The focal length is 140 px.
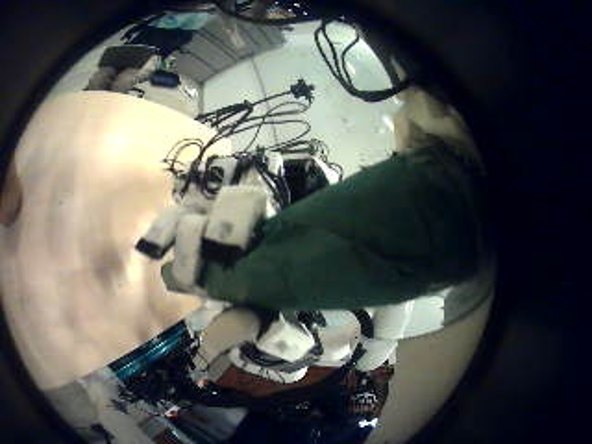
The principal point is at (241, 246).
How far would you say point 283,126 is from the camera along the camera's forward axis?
2.735 feet

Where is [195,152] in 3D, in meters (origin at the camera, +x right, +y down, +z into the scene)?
(-0.202, -0.386, 0.482)

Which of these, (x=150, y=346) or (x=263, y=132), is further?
(x=263, y=132)

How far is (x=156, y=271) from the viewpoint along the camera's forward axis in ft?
1.166

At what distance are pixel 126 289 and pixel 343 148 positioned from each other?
1269 millimetres

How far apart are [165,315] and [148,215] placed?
0.997 ft

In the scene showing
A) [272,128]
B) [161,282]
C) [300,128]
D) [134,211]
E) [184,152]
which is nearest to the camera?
[134,211]

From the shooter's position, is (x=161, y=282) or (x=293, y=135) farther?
(x=293, y=135)

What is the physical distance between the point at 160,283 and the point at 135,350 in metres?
0.245

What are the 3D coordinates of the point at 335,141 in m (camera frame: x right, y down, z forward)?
(0.608, -0.698, 0.663)

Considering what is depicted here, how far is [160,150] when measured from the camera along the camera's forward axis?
1.142 ft

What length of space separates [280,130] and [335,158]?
0.480 meters

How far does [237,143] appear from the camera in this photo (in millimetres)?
1058

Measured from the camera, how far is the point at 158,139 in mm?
335

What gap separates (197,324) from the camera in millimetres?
451

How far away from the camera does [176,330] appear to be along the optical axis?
0.429 m

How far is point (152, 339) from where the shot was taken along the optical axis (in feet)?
1.139

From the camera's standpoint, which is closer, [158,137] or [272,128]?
[158,137]

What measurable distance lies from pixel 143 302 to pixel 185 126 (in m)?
0.658

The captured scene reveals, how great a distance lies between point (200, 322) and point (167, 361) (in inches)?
8.44

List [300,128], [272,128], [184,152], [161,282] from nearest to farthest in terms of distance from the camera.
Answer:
1. [161,282]
2. [184,152]
3. [300,128]
4. [272,128]

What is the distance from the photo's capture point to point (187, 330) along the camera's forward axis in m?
0.462

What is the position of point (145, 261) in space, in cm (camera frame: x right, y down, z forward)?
(-27.1, 4.3, 32.8)
